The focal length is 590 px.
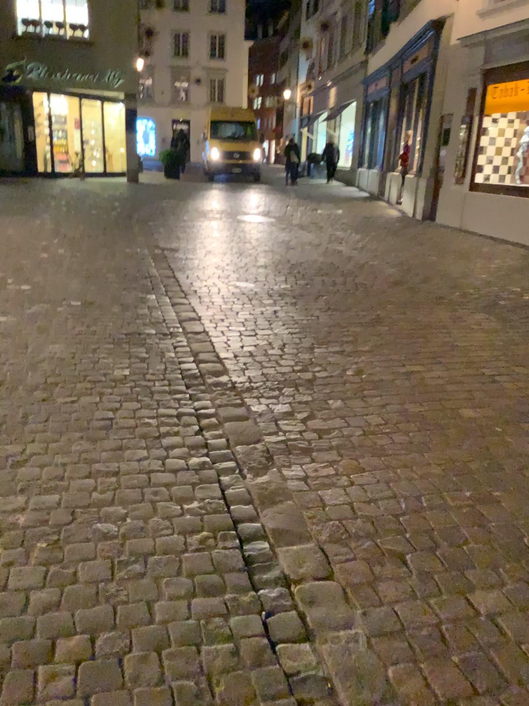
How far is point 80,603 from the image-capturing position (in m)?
1.65

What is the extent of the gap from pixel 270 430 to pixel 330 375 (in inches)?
31.8

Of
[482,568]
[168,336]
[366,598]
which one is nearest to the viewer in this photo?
[366,598]

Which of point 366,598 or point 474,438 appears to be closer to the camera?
point 366,598

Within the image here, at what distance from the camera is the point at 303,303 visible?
16.0 feet

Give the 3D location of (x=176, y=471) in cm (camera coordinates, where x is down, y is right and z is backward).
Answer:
(51, -35, -236)

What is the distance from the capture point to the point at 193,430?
8.89 feet

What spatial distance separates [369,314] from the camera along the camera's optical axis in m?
4.68

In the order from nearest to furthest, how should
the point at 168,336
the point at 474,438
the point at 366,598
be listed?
1. the point at 366,598
2. the point at 474,438
3. the point at 168,336

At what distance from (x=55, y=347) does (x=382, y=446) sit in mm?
2076

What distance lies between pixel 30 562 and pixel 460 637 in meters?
1.27

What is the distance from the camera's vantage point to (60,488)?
2.17 metres

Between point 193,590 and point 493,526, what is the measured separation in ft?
3.63

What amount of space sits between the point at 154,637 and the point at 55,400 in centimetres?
159

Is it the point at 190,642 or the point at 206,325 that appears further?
the point at 206,325

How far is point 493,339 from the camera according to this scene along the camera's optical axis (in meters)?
4.28

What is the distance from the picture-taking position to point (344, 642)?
160 centimetres

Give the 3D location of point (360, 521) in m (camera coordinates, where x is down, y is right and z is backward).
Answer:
(0.63, 0.35, -2.12)

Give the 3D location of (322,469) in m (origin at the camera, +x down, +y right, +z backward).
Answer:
(0.52, 0.25, -2.45)

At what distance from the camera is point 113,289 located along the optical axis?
4895 mm

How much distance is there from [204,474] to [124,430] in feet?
1.64

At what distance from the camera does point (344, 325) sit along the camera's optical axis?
438cm
